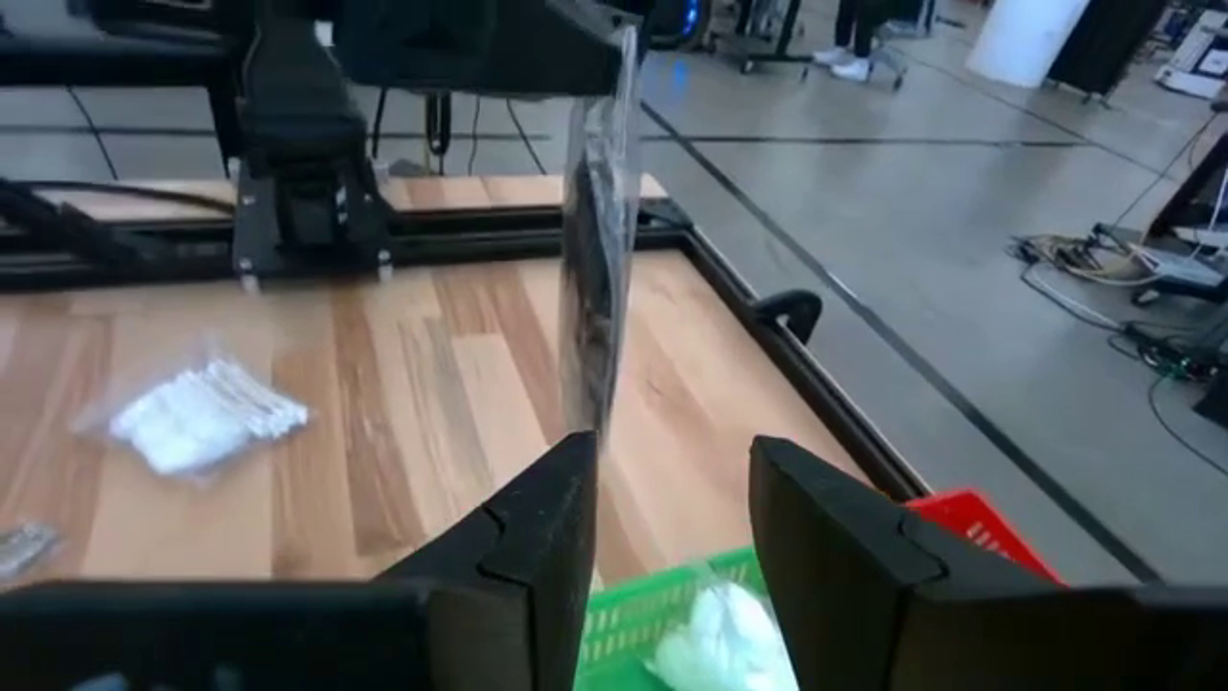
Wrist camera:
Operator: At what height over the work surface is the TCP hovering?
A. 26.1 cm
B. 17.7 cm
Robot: A
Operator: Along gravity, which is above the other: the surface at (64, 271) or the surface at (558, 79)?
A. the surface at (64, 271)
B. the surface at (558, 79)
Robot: B
